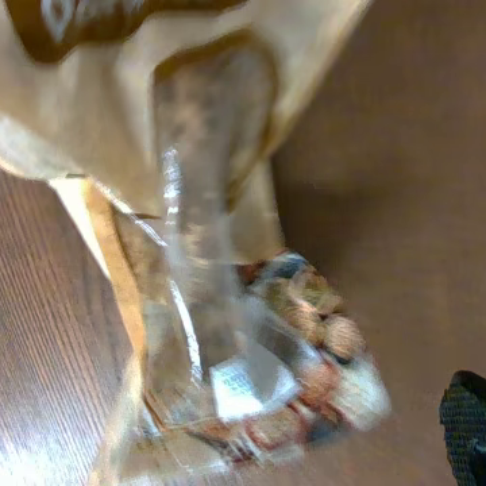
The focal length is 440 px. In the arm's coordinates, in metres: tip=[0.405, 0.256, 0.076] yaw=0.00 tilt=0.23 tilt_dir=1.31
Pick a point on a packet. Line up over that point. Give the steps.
Packet: at (204, 272)
Spot straight below the gripper: (219, 308)
Error right in the image: about -0.005 m
Error up in the image: about 0.013 m
Image right, in the arm's axes = (cos(yaw), sin(yaw)) = (cos(0.00), sin(0.00)) = (1.000, 0.000)
Image up, in the arm's axes = (-sin(yaw), cos(yaw)) = (0.000, 1.000)
Move = error right * image right + error up * image up = -0.005 * (1.000, 0.000) + 0.013 * (0.000, 1.000) = (-0.005, 0.013) m
Goal = tip + move = (0.405, 0.256) + (-0.005, 0.013) = (0.400, 0.269) m
Length of the move = sqrt((-0.005)^2 + 0.013^2) = 0.014 m
Already lined up (within 0.02 m)? 0.014 < 0.02, so yes
